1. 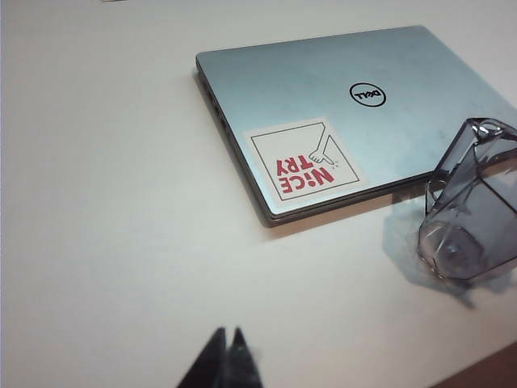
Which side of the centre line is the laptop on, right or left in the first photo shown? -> right
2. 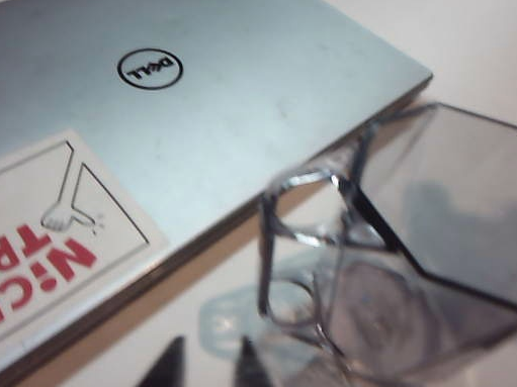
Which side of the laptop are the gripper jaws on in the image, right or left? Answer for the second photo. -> right
